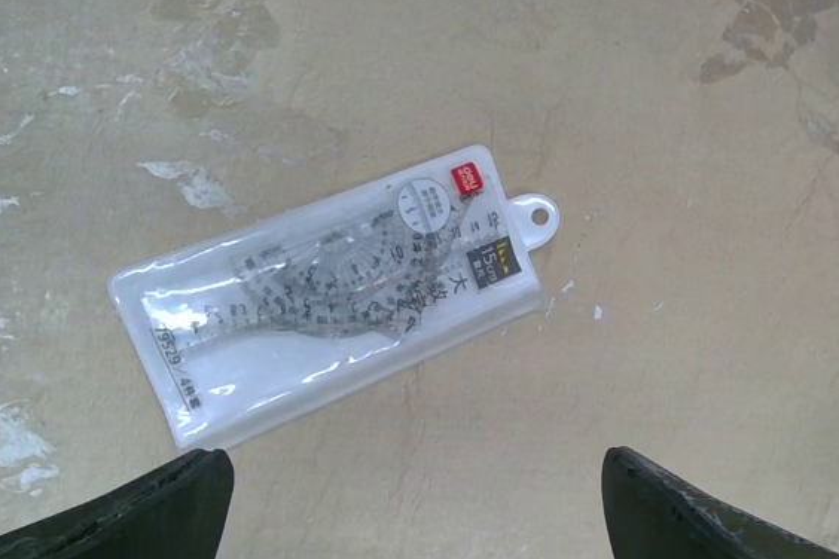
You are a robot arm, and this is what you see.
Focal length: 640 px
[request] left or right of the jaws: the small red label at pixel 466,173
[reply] right
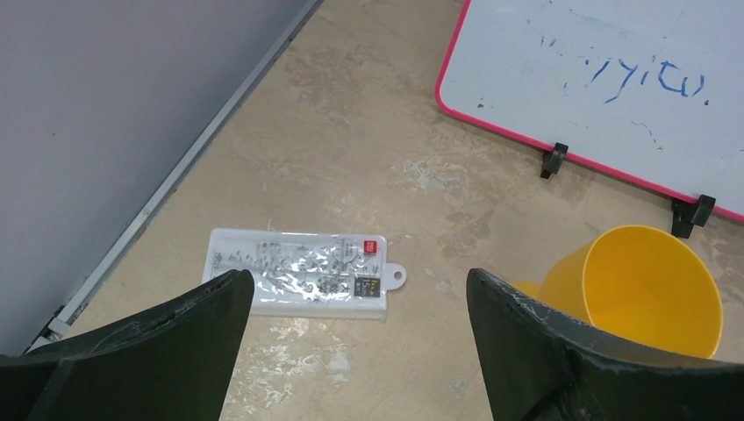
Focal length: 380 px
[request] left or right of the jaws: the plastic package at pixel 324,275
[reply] left
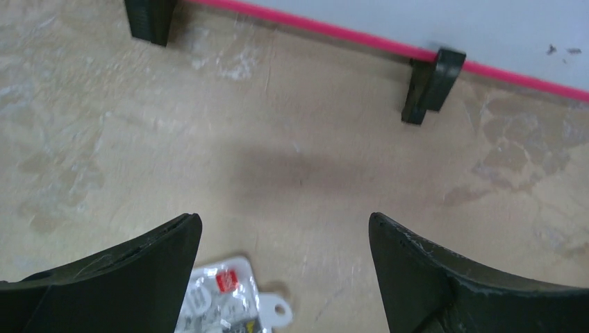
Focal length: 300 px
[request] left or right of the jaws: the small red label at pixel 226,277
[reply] left
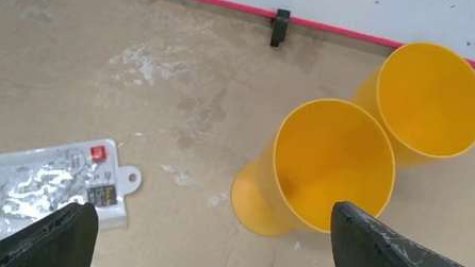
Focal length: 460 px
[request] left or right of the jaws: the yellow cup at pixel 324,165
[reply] right
